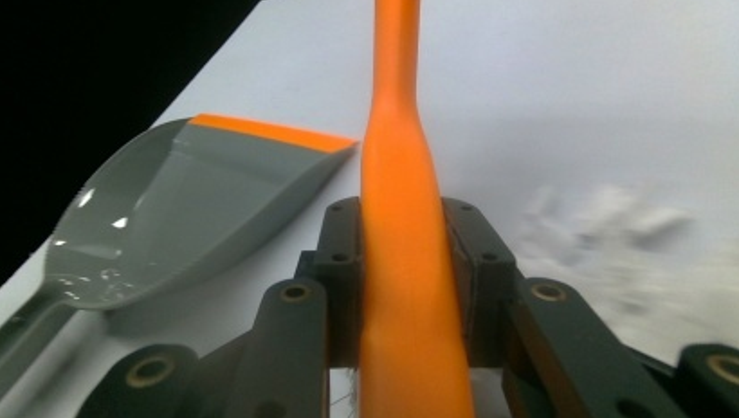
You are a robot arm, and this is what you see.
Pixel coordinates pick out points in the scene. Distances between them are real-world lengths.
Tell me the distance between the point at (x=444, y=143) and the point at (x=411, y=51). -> 3.8 inches
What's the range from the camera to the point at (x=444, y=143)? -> 7.6 inches
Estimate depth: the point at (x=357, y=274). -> 3.0 inches
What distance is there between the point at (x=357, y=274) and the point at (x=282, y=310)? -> 0.7 inches
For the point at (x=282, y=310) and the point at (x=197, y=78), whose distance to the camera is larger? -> the point at (x=197, y=78)
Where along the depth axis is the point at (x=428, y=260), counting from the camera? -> 3.3 inches
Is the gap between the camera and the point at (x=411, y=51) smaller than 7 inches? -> yes
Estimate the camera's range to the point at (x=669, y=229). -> 5.0 inches
